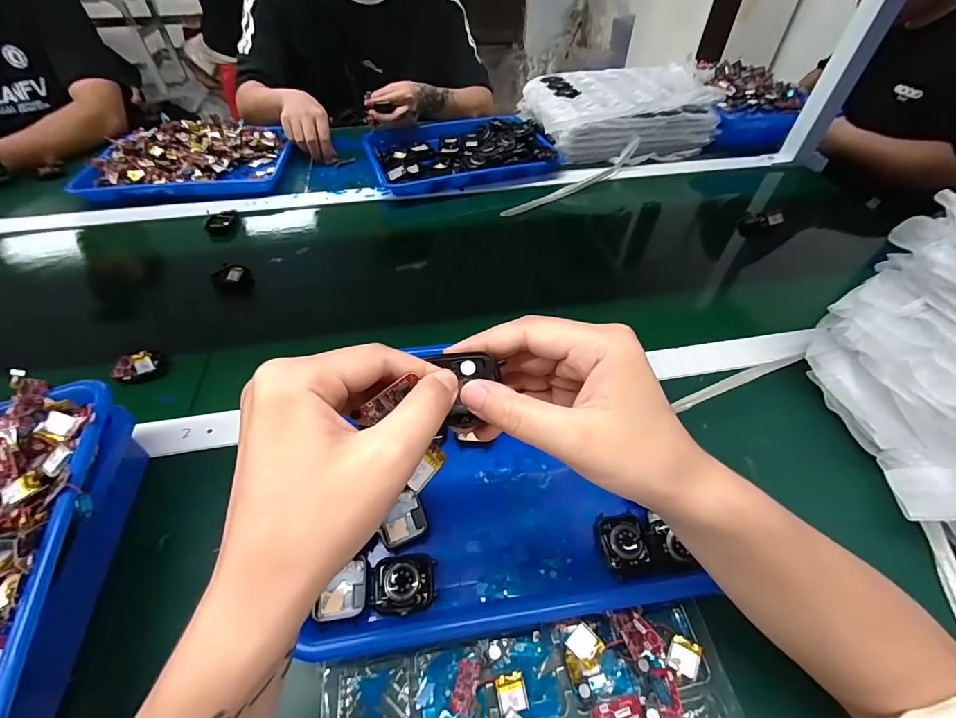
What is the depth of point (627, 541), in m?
0.314
